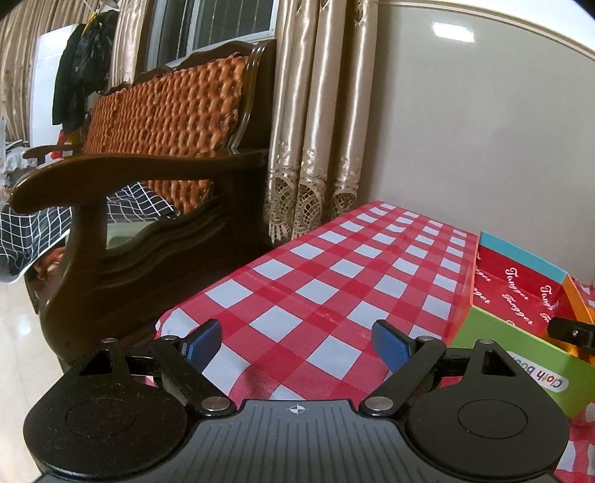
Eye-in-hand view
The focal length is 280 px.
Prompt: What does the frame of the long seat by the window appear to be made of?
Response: It appears to be made of dark, polished wood.

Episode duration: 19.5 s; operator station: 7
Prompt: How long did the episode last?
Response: The episode lasted 19.5 s.

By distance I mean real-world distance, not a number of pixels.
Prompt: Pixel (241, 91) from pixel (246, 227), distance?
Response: approx 0.366 meters

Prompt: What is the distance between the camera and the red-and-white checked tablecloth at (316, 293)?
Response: It's about 0.266 meters away.

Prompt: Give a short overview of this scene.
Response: A gripper with two blue-padded fingers is in front of a table covered with a checked cloth, and a colourful open box sits on the right. Behind the table are a large bench with a tufted orange-brown back, shiny beige curtains and a plain pale wall. Dark clothing hangs in the background on the left.

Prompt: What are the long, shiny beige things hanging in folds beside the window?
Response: They are curtains.

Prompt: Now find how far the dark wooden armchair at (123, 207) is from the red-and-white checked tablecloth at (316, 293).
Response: Around 0.656 meters.

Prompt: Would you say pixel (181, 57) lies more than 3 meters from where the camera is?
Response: No.

